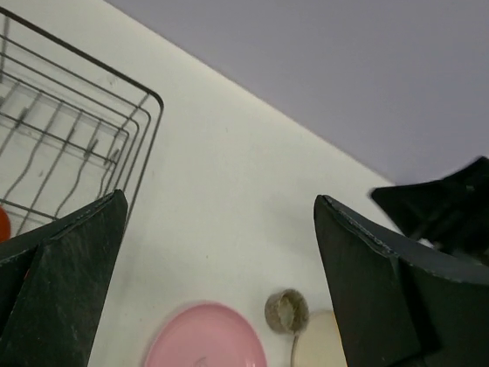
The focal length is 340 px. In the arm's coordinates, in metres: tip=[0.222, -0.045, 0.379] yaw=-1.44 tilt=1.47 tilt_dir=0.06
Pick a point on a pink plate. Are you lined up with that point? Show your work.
Pink plate: pixel (208, 335)
Where the gripper would land if it went straight down: (45, 305)
Error right in the image ≈ 0.226 m
Error up in the image ≈ -0.018 m
Image right, in the arm's axes = (cos(yaw), sin(yaw)) = (cos(-1.44), sin(-1.44)) = (0.130, -0.991)
Image up, in the arm's axes = (-sin(yaw), cos(yaw)) = (0.991, 0.130)
Move = error right · image right + error up · image up = 0.226 · (0.130, -0.991) + (-0.018) · (0.991, 0.130) = (0.012, -0.226) m
New position = tip + move = (0.222, -0.045) + (0.012, -0.226) = (0.234, -0.271) m
Distance to move = √(0.012² + (-0.226)²) = 0.226 m
Lined up (within 0.02 m)? 0.226 ≥ 0.02, so no
